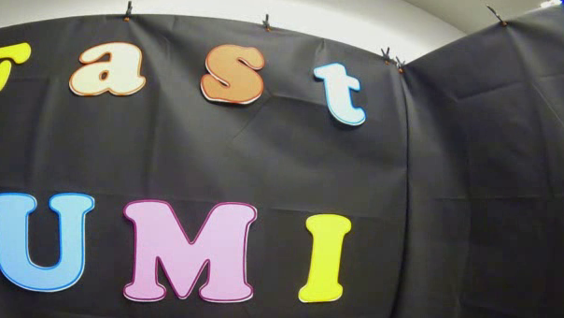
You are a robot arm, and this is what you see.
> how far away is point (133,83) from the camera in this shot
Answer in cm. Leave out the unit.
74.8
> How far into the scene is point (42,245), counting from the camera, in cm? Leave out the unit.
55.4
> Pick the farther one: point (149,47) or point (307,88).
point (307,88)
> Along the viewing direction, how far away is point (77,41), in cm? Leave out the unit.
72.7
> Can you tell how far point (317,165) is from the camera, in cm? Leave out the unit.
87.5
